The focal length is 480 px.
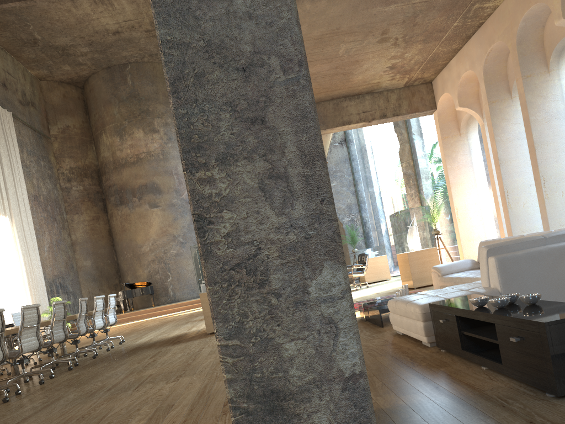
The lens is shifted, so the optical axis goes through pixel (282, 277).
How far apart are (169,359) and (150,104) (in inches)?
758

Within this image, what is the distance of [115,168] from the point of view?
2266cm

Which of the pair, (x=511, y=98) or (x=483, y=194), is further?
(x=483, y=194)

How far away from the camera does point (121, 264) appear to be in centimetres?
2343

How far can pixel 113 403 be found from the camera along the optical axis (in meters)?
4.10

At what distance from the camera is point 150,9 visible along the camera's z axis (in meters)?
18.4

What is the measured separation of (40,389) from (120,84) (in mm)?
19983

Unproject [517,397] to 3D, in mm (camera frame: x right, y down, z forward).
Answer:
(1163, 591, 2397)

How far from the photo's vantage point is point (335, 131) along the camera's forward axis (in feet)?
31.2

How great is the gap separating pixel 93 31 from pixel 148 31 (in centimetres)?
215

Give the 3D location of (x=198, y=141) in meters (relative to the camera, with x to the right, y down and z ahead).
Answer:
(-0.26, -0.42, 1.50)

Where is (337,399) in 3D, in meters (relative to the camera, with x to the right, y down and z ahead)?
(0.17, 0.38, 1.53)

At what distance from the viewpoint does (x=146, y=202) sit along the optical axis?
2236cm

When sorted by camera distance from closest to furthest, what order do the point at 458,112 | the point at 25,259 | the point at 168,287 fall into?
the point at 458,112 → the point at 25,259 → the point at 168,287

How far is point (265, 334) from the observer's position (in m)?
1.51

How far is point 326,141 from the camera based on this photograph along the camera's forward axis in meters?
13.6

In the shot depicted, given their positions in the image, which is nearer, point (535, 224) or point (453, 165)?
point (535, 224)

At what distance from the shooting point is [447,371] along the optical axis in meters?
3.11

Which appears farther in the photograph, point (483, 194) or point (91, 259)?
point (483, 194)

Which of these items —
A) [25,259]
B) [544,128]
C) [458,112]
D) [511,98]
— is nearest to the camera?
[544,128]

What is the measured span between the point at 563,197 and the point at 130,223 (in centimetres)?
1944

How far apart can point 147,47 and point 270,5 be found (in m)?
22.6

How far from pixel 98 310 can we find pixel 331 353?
27.0 ft
